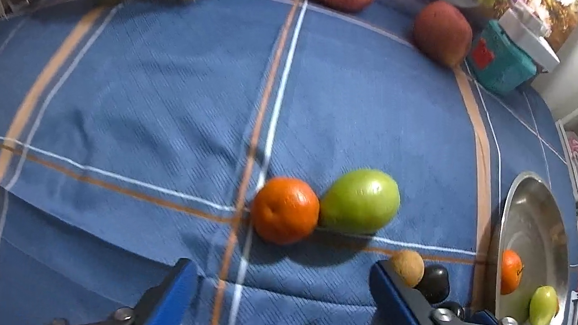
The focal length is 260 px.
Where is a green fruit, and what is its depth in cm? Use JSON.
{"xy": [361, 200], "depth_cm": 12.9}
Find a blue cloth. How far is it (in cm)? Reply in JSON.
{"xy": [143, 106], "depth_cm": 15.7}
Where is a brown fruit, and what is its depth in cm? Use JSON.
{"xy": [443, 33], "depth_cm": 19.7}
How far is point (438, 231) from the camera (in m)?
0.17
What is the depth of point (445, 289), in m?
0.14
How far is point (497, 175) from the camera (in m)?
0.20
